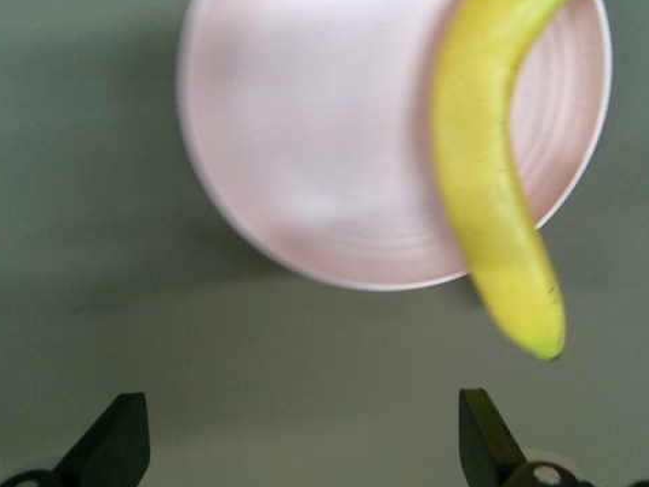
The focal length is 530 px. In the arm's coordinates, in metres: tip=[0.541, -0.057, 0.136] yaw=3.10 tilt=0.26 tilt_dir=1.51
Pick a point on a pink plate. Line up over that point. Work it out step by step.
Pink plate: pixel (310, 111)
Going straight down, the gripper lands at: (317, 232)
Offset right in the picture ~ -0.003 m
Offset up in the picture ~ 0.064 m
Picture right, in the arm's axes = (cos(yaw), sin(yaw)) = (cos(3.10), sin(3.10)) = (-0.999, 0.042)
Picture up, in the arm's axes = (-sin(yaw), cos(yaw)) = (-0.042, -0.999)
Move = offset right * picture right + offset up * picture up = -0.003 * (-0.999, 0.042) + 0.064 * (-0.042, -0.999) = (0.000, -0.064) m
Target = tip + move = (0.541, -0.057) + (0.000, -0.064) = (0.541, -0.121) m
Length of the move = sqrt(0.000**2 + (-0.064)**2) = 0.064 m
Lined up already (within 0.02 m)? 0.064 >= 0.02, so no
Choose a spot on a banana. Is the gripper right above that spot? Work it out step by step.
Banana: pixel (488, 139)
Going straight down, the gripper lands at: (317, 232)
Offset right in the picture ~ 0.079 m
Offset up in the picture ~ 0.056 m
Picture right, in the arm's axes = (cos(yaw), sin(yaw)) = (cos(3.10), sin(3.10)) = (-0.999, 0.042)
Picture up, in the arm's axes = (-sin(yaw), cos(yaw)) = (-0.042, -0.999)
Move = offset right * picture right + offset up * picture up = 0.079 * (-0.999, 0.042) + 0.056 * (-0.042, -0.999) = (-0.081, -0.053) m
Target = tip + move = (0.541, -0.057) + (-0.081, -0.053) = (0.460, -0.110) m
Length of the move = sqrt((-0.081)**2 + (-0.053)**2) = 0.097 m
Lined up (within 0.02 m)? 0.097 >= 0.02, so no
